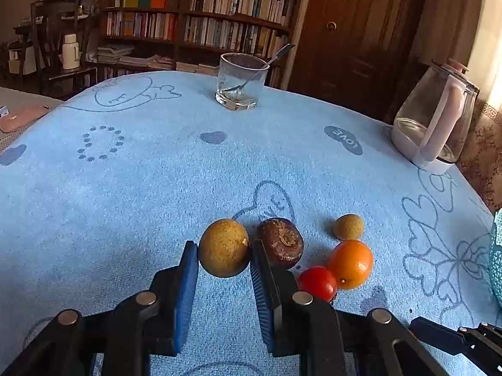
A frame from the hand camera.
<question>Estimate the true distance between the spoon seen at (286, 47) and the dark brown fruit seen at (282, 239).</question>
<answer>about 271 millimeters</answer>
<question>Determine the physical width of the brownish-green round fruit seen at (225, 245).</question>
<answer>about 23 millimeters</answer>
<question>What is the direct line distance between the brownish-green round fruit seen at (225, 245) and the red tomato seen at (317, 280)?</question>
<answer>about 84 millimeters</answer>
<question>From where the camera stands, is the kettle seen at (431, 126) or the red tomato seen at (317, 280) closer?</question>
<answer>the red tomato</answer>
